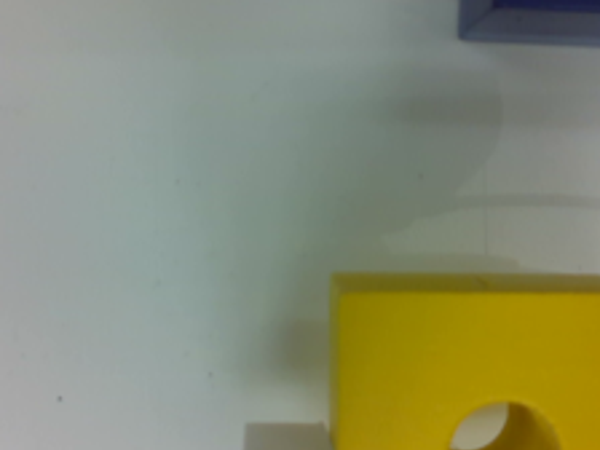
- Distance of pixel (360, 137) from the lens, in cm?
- About 16.3 centimetres.
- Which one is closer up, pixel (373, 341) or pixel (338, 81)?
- Pixel (373, 341).
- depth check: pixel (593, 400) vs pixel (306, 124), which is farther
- Pixel (306, 124).
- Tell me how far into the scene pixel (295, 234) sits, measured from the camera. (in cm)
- About 16.3 centimetres.
